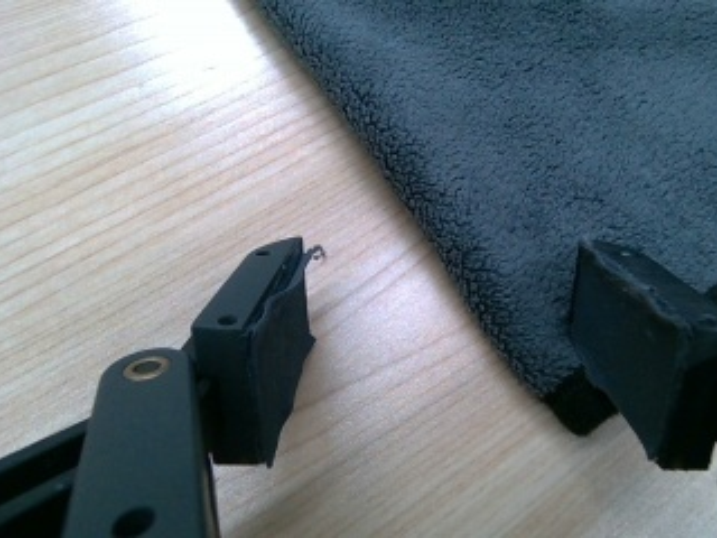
Q: How much farther off is the surface at <326, 397> than the surface at <256, 337>?
(1) 3 cm (2) 2 cm
A: (1)
Q: How much farther off is the surface at <155, 151> than the surface at <7, 440>?
(1) 5 cm (2) 7 cm (3) 3 cm
A: (3)
Q: How much farther off is the surface at <621, 106> than the surface at <650, 453>?
(1) 11 cm (2) 6 cm
A: (2)
Q: i need the depth for the surface at <240, 93>
(1) 14 cm (2) 7 cm
A: (1)
